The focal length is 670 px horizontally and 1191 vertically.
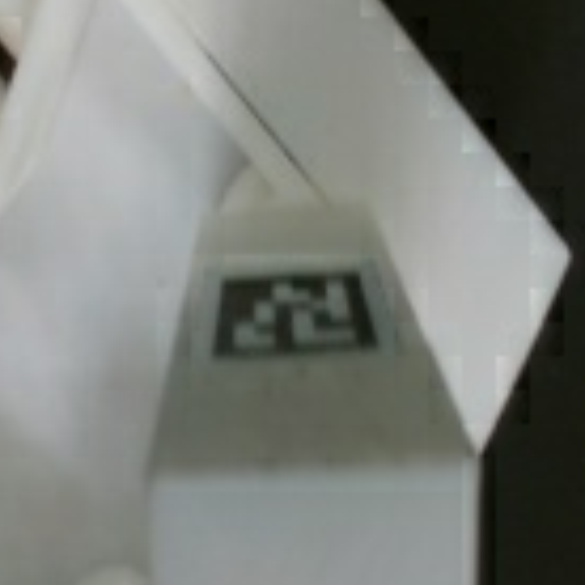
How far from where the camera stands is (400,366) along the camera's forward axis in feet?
0.223

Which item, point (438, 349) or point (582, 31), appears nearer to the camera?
point (438, 349)

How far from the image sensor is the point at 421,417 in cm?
6.4

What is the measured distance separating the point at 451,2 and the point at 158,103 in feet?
0.203

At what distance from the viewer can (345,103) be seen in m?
0.114

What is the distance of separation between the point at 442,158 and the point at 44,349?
0.288 feet

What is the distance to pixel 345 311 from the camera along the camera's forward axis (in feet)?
0.258

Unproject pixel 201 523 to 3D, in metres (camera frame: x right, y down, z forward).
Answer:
(-0.007, 0.011, 0.054)

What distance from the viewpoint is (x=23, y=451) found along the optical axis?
0.489 feet

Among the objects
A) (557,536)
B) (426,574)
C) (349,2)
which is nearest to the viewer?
(426,574)

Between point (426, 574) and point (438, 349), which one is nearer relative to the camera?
point (426, 574)

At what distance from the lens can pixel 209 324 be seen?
3.05 inches

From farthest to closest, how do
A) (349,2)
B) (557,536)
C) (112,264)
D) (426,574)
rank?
(557,536), (112,264), (349,2), (426,574)

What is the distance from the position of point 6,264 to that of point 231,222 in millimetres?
60

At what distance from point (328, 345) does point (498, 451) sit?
0.100m

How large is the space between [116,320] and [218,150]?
0.031 metres

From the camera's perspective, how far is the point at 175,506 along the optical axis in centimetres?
5.4

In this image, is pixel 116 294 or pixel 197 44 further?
pixel 116 294

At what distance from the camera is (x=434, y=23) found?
142 millimetres

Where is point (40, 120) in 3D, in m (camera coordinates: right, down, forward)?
(-0.048, -0.018, 0.127)

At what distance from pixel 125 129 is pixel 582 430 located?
0.112 m

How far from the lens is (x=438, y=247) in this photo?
120mm

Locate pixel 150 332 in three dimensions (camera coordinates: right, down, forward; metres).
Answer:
(-0.031, 0.005, 0.146)
